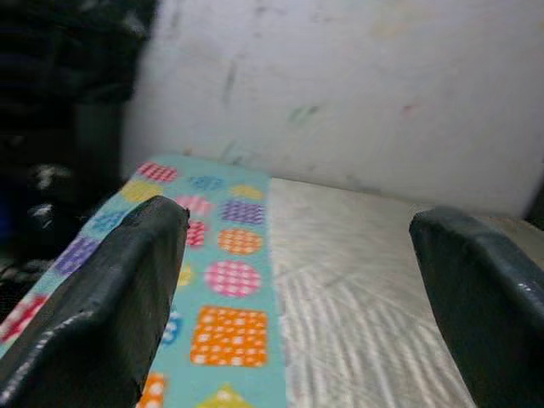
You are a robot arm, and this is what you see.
d(the spot at <158, 242>, the spot at <187, 21>) (centimeters)	128.8
d(the spot at <234, 223>, the spot at <293, 313>) (centimeters)	35.0
d(the spot at <474, 363>, the spot at <63, 170>) (centimeters)	113.2
closer to camera (the spot at <158, 242> vs the spot at <63, 170>)	spot at <158, 242>
distance from camera to the spot at <187, 21> (centimeters)	117.4
depth of the spot at <90, 116> (centimeters)	99.2
